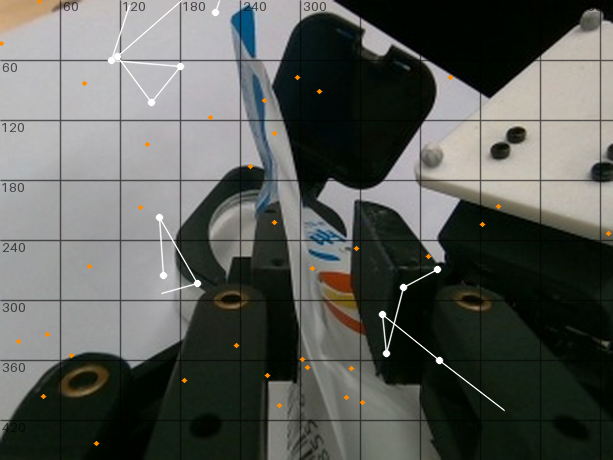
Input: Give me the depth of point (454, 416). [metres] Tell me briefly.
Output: It's about 0.069 m away.
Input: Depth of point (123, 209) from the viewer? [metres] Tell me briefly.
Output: That's 0.282 m.
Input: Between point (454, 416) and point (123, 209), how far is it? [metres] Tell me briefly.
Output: That's roughly 0.265 m.
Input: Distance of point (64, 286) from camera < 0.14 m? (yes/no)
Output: No
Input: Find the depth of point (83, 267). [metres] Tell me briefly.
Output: Somewhere near 0.254 m.
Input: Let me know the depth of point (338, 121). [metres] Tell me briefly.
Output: It's about 0.208 m away.
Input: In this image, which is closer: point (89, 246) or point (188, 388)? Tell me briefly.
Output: Should be point (188, 388).
